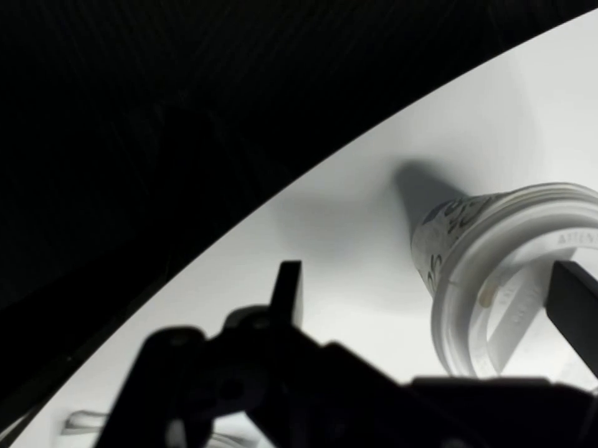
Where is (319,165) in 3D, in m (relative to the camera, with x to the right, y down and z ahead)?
(0.012, -0.034, 0.270)

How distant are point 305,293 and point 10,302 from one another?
1.033 meters

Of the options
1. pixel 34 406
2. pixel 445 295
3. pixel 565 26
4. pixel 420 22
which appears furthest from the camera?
pixel 420 22

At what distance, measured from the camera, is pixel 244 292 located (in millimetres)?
282

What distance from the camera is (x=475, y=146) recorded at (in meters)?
0.265

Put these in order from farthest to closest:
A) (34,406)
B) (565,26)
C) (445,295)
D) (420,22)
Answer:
(420,22) → (34,406) → (565,26) → (445,295)

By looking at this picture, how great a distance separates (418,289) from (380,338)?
40mm

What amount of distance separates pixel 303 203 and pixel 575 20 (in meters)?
0.190

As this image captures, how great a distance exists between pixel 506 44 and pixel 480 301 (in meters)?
0.982

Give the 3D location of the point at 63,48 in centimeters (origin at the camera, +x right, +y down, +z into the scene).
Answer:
(-48.1, -36.1, 98.8)

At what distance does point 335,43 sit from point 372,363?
820mm

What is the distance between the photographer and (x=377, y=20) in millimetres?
950

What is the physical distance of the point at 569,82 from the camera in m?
0.257

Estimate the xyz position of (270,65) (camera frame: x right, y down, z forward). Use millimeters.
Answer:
(-58, -337, 977)

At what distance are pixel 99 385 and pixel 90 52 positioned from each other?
88.6cm

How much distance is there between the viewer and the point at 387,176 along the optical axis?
10.59 inches

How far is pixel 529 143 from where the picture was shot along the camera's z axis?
0.264 meters

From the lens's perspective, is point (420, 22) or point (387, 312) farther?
point (420, 22)

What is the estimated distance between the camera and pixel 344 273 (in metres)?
0.279

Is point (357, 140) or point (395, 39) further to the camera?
point (395, 39)

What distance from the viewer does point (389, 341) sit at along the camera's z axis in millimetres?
285

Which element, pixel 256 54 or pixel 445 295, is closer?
pixel 445 295

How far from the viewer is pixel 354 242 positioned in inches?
10.86
